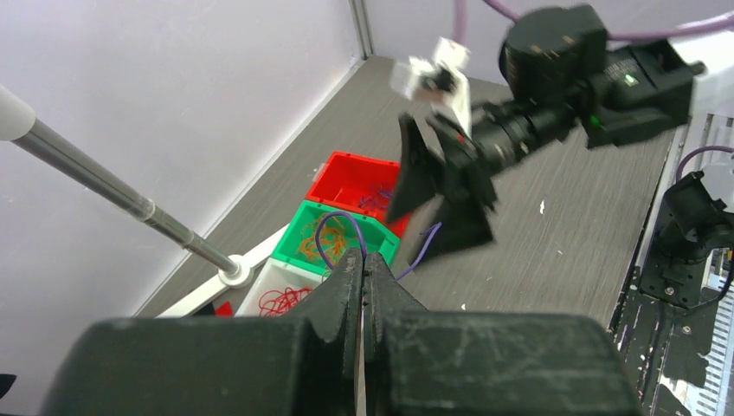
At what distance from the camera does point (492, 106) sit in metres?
0.349

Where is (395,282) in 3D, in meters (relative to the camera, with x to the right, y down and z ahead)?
(0.008, 0.021, 0.106)

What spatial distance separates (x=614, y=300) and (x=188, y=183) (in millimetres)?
754

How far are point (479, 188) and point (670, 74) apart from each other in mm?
177

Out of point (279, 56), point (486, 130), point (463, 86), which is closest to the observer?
point (463, 86)

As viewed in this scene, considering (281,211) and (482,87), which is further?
(482,87)

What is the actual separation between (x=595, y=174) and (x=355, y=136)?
1.600 feet

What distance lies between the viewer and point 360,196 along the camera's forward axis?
0.750 metres

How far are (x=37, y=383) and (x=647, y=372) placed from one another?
929 mm

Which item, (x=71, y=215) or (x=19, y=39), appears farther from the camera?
(x=71, y=215)

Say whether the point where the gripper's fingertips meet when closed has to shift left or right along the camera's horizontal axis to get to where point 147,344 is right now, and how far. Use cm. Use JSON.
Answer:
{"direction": "left", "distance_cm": 1.7}

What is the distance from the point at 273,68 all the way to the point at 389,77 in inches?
11.80

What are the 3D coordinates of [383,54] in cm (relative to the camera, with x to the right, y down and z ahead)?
(4.4, -42.3, 101.2)

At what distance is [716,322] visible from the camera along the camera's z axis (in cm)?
51.2

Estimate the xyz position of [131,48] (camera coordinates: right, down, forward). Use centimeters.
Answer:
(-35.0, -24.0, 55.2)

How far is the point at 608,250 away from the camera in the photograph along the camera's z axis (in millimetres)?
598

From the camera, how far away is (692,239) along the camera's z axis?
1.636 ft

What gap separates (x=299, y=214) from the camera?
2.162 feet

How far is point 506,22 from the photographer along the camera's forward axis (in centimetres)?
76.4

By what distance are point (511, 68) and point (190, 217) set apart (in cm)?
65.9

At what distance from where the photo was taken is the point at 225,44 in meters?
0.679

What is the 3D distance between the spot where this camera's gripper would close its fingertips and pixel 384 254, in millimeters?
481

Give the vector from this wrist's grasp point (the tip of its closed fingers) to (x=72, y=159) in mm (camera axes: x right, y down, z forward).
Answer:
(-202, -53, 107)

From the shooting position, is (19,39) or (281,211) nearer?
(19,39)

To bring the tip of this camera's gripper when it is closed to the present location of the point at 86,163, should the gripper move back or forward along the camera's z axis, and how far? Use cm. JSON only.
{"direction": "forward", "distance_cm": 12.1}

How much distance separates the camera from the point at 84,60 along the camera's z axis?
0.509 m

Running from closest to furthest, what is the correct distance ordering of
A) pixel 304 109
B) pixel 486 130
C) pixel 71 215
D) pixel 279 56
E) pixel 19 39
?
pixel 486 130, pixel 19 39, pixel 71 215, pixel 279 56, pixel 304 109
